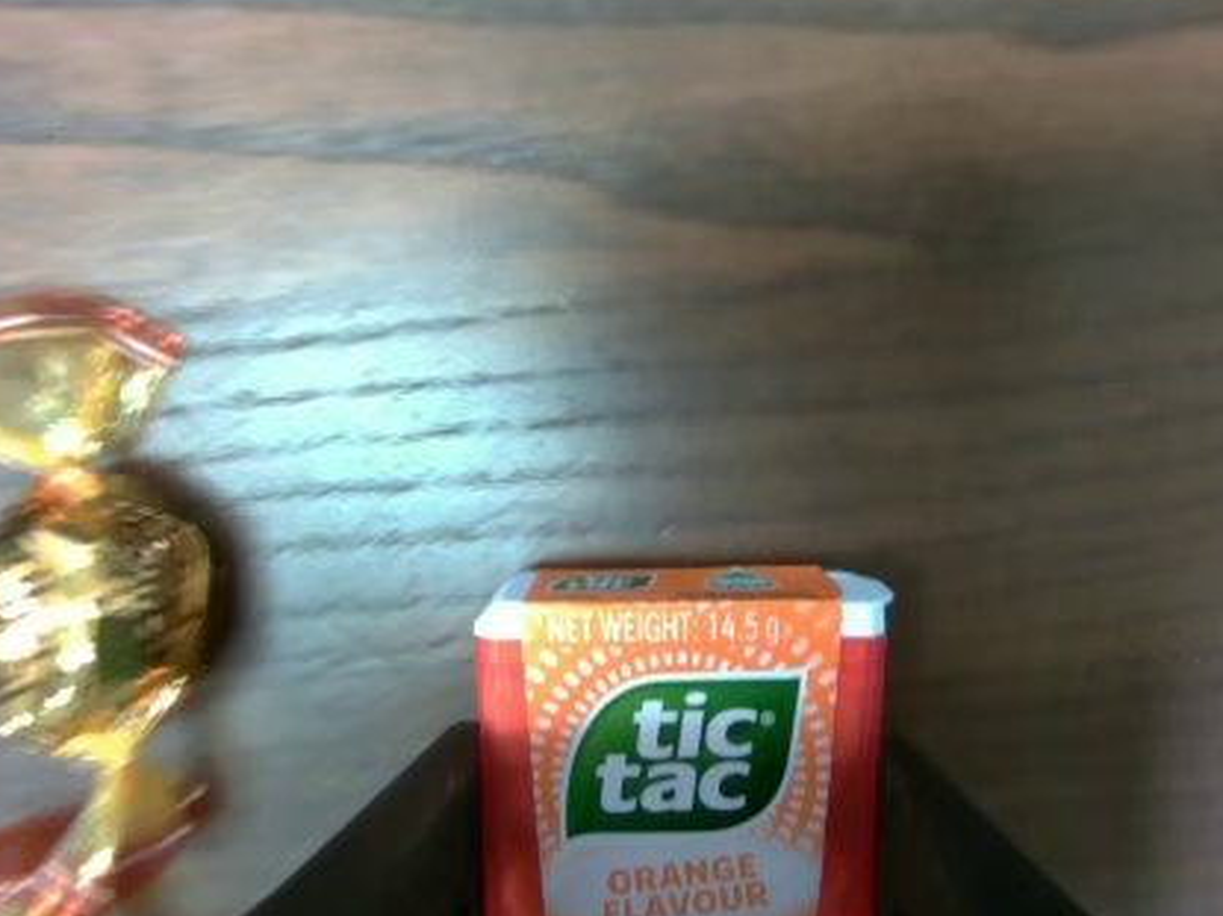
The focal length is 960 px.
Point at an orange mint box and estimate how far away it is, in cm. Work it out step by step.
Position in the image: (676, 678)
Edges: (484, 767), (876, 767)
Size in pixels = 876 - 484 = 392 px
Physical size ≈ 3.5 cm
Depth = focal length · physical size / size in pixels = 960 · 3.5 / 392 = 8.6 cm
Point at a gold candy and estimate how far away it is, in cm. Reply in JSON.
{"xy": [22, 378], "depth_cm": 9.7}
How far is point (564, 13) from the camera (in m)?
0.102
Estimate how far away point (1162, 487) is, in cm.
10.6
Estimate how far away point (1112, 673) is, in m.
0.107
